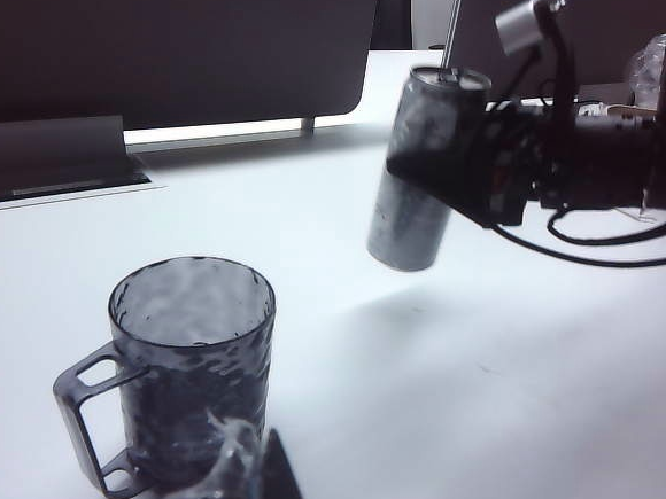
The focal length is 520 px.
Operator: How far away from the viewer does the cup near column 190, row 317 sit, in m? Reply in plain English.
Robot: The cup near column 190, row 317 lies at roughly 0.291 m from the camera.
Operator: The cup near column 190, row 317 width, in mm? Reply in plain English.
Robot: In reality, the cup near column 190, row 317 is 90 mm wide.
